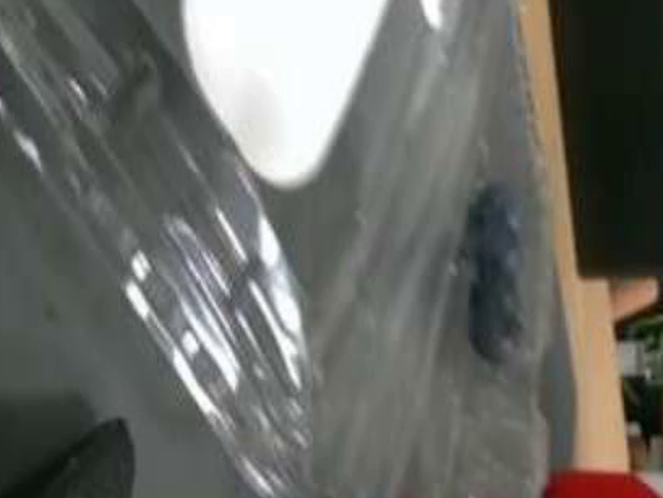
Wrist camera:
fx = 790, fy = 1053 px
- Could you check if the point at x=222, y=471 is closer to the camera than 30 cm? Reply YES or NO.
- YES
- Could you check if the point at x=36, y=466 is closer to the camera than 30 cm? Reply YES or NO.
- YES
- Could you check if the point at x=102, y=169 is closer to the camera than 28 cm? Reply YES or NO.
- YES
- Could you check if the point at x=399, y=382 is closer to the camera than 40 cm? Reply YES or NO.
- YES
- Could you check if the point at x=136, y=227 is closer to the camera than 34 cm? Reply YES or NO.
- YES
